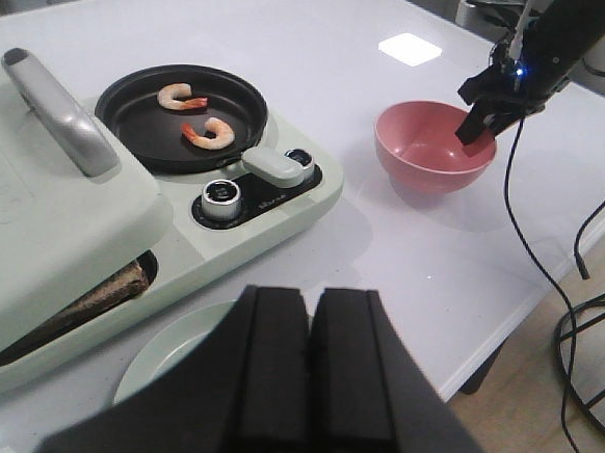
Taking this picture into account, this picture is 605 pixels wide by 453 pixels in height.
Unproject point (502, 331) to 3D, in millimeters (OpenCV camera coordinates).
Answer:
(180, 95, 461)

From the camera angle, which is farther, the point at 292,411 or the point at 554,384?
the point at 554,384

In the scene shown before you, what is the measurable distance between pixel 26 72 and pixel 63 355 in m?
0.202

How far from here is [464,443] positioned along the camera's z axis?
7.0 cm

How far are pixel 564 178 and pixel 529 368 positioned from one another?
2.967 feet

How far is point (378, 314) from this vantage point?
104 millimetres

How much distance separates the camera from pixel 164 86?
0.564m

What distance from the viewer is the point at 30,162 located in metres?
0.365

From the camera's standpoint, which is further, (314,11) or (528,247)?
(314,11)

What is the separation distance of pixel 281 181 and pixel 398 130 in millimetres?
224

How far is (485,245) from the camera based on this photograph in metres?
0.533

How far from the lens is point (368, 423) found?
7.2cm

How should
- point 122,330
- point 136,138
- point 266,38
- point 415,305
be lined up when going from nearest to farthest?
point 122,330, point 415,305, point 136,138, point 266,38

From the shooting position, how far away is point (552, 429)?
1.257 m

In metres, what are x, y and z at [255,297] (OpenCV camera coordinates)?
(-0.010, 0.015, 0.110)

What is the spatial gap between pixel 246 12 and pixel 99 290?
25.56 inches

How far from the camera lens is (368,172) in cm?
59.7

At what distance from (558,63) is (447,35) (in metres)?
0.455

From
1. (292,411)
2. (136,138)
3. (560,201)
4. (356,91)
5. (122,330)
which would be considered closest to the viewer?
(292,411)

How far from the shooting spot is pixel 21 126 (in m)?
0.389

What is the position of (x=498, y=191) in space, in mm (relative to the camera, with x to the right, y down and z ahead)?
(231, -41, 597)

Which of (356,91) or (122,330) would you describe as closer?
(122,330)

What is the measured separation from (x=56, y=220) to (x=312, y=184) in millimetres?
225
